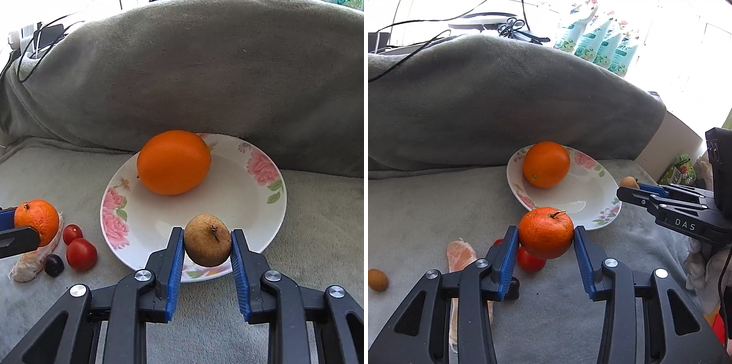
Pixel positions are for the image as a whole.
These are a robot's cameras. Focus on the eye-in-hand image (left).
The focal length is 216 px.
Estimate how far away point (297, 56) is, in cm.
15.2
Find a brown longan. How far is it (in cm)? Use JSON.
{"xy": [207, 240], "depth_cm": 10.7}
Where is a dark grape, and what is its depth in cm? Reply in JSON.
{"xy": [53, 264], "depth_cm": 17.0}
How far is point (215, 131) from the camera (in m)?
0.250
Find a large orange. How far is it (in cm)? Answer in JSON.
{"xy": [173, 162], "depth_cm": 19.8}
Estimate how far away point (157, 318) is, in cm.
6.5
